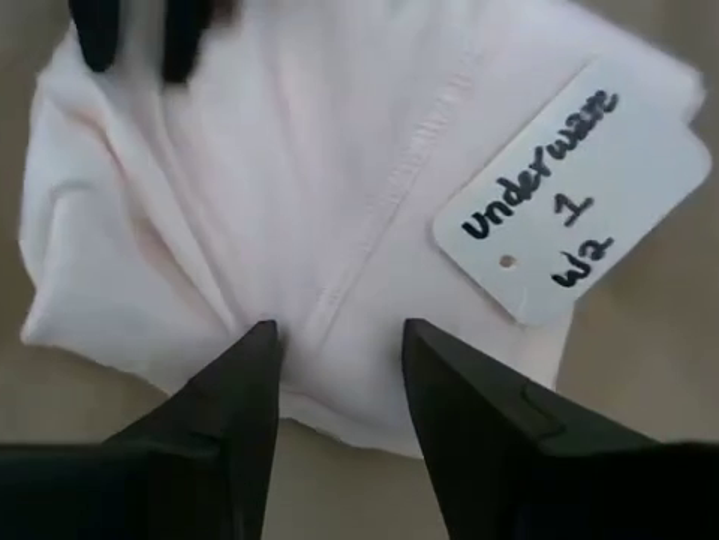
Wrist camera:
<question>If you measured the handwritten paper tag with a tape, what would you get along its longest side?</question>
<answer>~2.0 inches.</answer>
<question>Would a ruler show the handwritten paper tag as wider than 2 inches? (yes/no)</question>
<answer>No.</answer>
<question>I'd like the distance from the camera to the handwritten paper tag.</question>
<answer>~4.0 inches.</answer>
